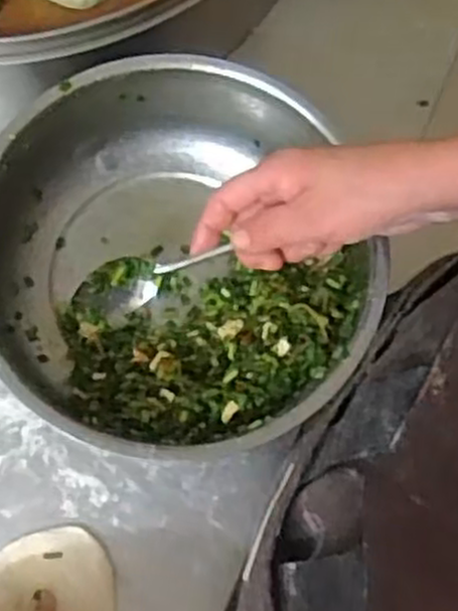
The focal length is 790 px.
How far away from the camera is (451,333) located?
0.966 feet

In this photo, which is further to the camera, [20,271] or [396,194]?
[20,271]

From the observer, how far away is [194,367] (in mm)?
515

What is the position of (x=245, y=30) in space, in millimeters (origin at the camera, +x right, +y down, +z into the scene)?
(10, -212, 615)

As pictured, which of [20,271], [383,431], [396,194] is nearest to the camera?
[383,431]

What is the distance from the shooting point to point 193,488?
510mm

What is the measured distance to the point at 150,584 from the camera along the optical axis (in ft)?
1.63

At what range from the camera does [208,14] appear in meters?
0.60

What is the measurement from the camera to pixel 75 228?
1.812 ft

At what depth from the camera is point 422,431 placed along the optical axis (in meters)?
0.27

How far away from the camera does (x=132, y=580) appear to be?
0.50 m

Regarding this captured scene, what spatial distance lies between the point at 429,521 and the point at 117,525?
0.30 metres

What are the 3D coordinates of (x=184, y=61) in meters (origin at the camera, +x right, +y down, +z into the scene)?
(-0.031, -0.160, 0.516)

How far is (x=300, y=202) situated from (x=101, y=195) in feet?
0.59

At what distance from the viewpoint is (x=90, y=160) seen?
0.55 m

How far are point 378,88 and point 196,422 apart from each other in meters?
0.31

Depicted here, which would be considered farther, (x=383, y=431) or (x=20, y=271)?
(x=20, y=271)

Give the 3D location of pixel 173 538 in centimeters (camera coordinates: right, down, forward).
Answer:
(-3.7, 14.9, 50.3)

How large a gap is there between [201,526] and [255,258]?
17.6 cm

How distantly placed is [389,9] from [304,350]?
12.51 inches

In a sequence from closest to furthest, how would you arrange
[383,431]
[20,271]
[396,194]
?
[383,431] → [396,194] → [20,271]

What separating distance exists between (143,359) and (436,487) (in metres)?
0.29
